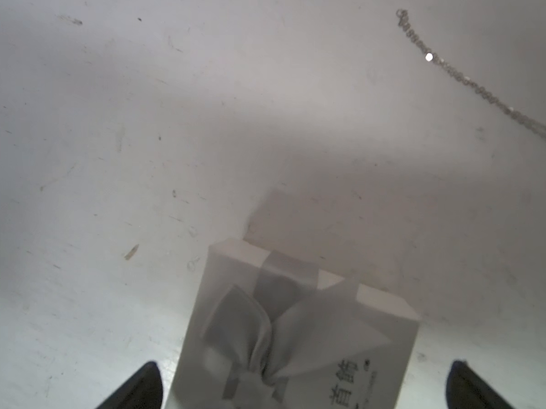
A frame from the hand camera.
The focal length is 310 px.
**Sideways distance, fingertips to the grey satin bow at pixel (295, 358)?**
4 mm to the left

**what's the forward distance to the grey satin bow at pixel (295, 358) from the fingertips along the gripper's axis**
5 mm

